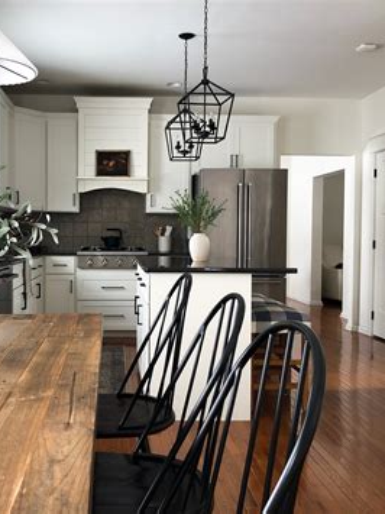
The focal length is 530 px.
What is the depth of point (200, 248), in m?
3.580
